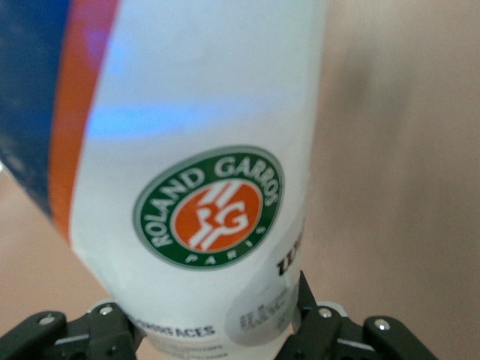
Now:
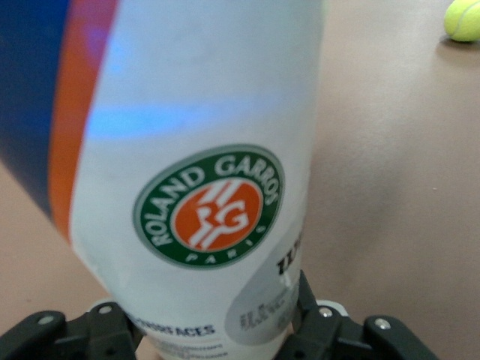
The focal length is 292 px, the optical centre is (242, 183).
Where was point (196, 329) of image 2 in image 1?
moved
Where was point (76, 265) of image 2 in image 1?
hidden
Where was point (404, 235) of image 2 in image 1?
[411, 192]
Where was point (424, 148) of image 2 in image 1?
[424, 101]
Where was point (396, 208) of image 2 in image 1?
[403, 168]
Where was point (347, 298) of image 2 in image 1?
[373, 251]
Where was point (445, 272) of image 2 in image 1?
[444, 217]
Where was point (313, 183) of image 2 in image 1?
[332, 158]
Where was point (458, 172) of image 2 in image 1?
[454, 122]
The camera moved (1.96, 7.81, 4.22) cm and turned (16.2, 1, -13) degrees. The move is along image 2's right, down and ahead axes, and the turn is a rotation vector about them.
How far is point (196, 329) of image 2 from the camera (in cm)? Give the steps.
Match in image 1: it moved, so can't triangulate
Depth ≈ 8.7 cm
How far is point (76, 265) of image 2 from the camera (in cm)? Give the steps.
Match in image 1: hidden, so can't triangulate
Depth ≈ 21.3 cm
